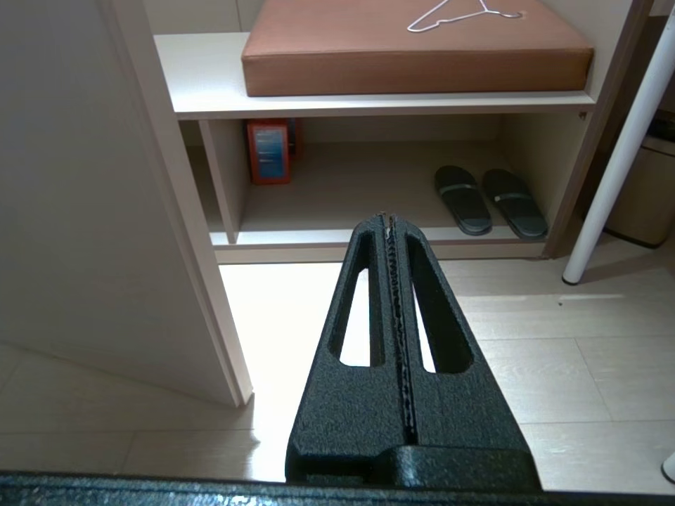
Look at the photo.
Prompt: Which of the spot at pixel (19, 351) and the spot at pixel (165, 343) is at the front, depth-wise? Tell me briefly.
Response: The spot at pixel (165, 343) is closer to the camera.

Prompt: How distant is the spot at pixel (256, 329) from the spot at pixel (19, 351)? (Unit: millimetres) Tell me briefly.
Response: The distance is about 521 millimetres.

Prompt: What's the z-distance of the spot at pixel (202, 298) from the camera? (Unit: millimetres) Tell me briefly.
Response: 661 millimetres or so.

Prompt: How far is the spot at pixel (457, 170) from me, looking through this camera? (Unit: millimetres) Tell me briefly.
Response: 1281 millimetres, roughly.

Prompt: Let me know the depth of the spot at pixel (451, 154). (Unit: millimetres) Tell me briefly.
Response: Its depth is about 1373 millimetres.

Prompt: Looking at this photo, what's the depth of the spot at pixel (256, 329)? (Unit: millimetres) Tell me briefly.
Response: Looks like 1006 millimetres.

Prompt: Let me know the depth of the spot at pixel (465, 72). (Unit: millimetres) Tell me briefly.
Response: 889 millimetres, roughly.

